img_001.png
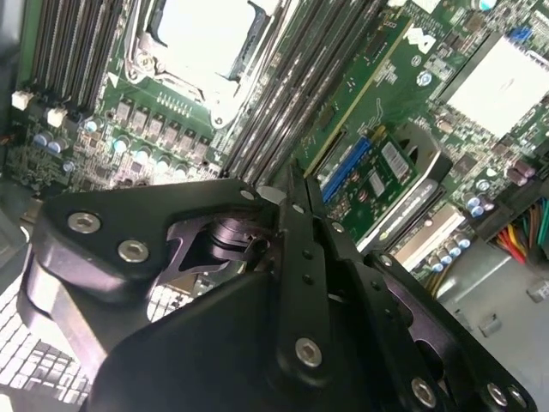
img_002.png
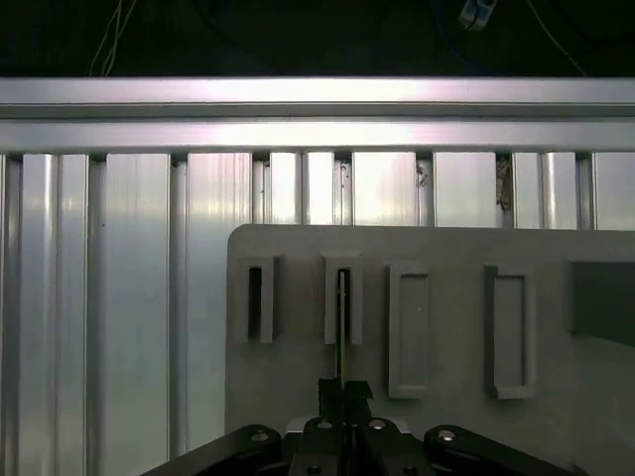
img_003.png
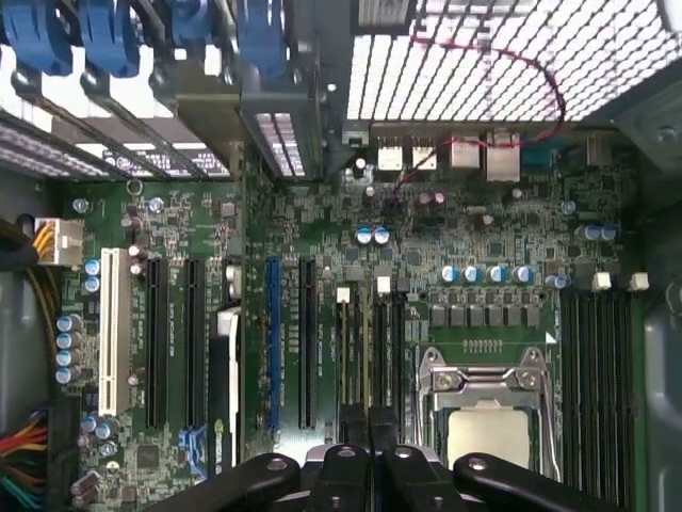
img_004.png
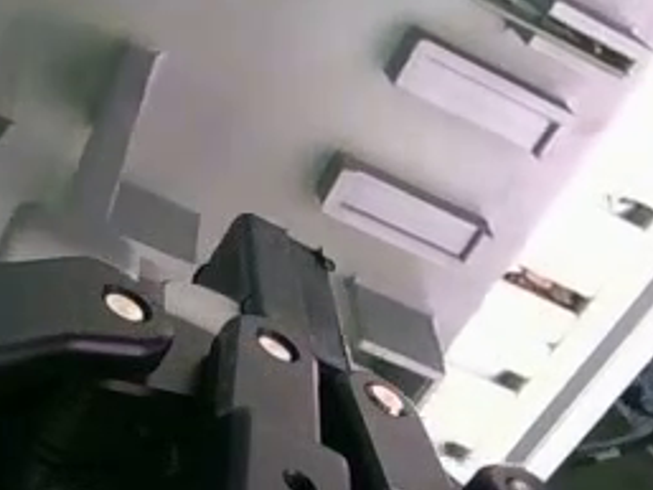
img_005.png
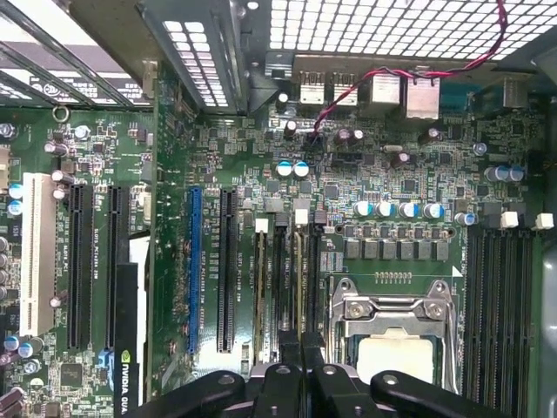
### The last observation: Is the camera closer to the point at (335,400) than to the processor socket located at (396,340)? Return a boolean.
true

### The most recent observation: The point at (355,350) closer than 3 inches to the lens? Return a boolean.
false

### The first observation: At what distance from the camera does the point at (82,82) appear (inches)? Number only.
8.0

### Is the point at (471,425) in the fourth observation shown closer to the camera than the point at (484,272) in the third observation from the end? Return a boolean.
false

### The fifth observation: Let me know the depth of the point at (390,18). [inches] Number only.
5.2

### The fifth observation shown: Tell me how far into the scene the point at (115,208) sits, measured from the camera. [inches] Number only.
7.4

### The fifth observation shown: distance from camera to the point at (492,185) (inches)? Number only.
8.0

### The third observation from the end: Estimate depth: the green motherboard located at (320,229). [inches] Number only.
9.2

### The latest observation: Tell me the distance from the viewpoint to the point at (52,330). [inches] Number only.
7.6

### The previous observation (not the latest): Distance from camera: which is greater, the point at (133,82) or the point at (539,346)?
point at (539,346)

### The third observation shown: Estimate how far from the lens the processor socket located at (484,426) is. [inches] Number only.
8.8

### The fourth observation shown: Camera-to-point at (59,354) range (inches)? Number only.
4.0

